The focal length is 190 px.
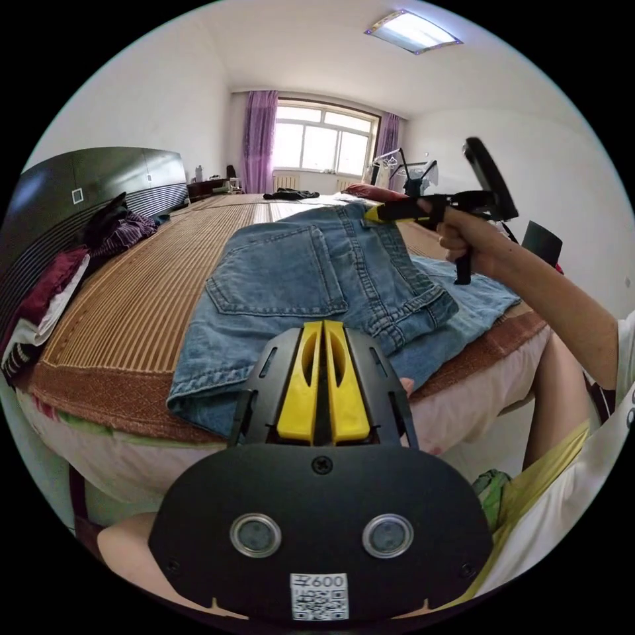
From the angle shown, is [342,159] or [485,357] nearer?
[485,357]

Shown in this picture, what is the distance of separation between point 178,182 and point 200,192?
613 mm

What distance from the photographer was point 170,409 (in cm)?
19.3

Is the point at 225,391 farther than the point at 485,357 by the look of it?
No

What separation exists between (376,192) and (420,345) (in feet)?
9.219

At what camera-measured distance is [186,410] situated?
0.199 meters

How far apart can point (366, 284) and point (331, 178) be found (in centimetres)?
651.8

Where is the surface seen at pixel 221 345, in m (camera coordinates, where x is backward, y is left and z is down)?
(-0.264, 0.154, 0.031)

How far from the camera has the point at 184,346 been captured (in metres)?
0.251

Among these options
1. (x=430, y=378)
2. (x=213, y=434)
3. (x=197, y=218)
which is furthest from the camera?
(x=197, y=218)

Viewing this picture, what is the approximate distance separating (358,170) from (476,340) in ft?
22.885

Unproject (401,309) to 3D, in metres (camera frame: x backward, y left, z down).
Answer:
(-0.320, -0.144, -0.029)

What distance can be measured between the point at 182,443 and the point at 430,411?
14.87 inches

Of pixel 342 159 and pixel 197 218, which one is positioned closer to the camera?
pixel 197 218

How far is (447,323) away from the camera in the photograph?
35.5 centimetres

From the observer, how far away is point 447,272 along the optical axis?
24.99 inches

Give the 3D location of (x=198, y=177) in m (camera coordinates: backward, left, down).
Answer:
(-2.533, 2.447, -2.939)

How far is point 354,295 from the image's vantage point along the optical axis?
34.5 centimetres

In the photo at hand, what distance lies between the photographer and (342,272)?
1.282ft

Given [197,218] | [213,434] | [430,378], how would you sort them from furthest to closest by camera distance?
1. [197,218]
2. [430,378]
3. [213,434]

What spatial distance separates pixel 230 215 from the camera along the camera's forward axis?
1078mm

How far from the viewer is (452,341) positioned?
1.057 ft

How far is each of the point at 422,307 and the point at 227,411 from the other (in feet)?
1.216
